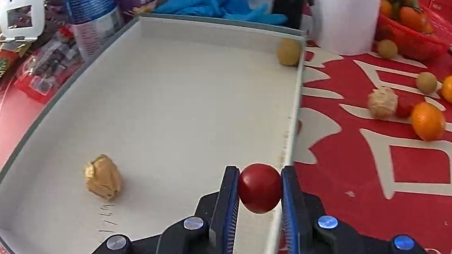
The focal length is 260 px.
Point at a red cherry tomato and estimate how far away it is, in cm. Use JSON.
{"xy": [260, 189], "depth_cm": 10.6}
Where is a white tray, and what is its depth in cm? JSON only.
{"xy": [166, 93], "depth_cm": 23.2}
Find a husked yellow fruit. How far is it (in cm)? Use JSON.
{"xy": [103, 177], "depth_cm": 14.1}
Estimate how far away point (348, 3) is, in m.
0.25
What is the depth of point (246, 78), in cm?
25.2
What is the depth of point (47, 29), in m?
0.25
